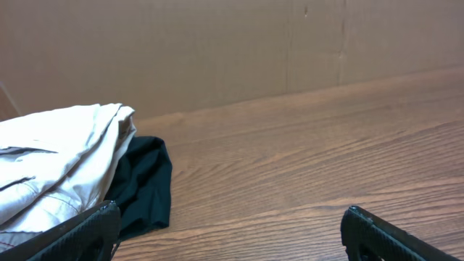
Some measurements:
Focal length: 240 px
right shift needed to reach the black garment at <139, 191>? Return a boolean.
false
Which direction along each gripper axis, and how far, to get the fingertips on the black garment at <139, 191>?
0.132 meters to the left, 0.152 meters down, 0.190 meters forward
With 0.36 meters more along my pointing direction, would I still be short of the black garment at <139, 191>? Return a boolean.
false
